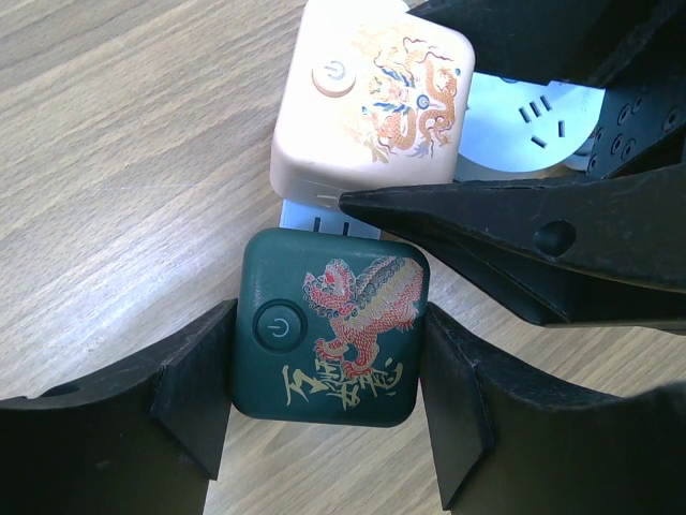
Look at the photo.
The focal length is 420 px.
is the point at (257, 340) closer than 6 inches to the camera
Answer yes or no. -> Yes.
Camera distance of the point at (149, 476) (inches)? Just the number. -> 3.1
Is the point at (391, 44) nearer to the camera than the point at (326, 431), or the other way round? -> point at (391, 44)
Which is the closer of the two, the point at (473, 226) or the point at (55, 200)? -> point at (473, 226)
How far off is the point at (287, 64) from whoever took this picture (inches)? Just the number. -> 8.1
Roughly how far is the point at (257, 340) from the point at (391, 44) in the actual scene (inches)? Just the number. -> 3.8
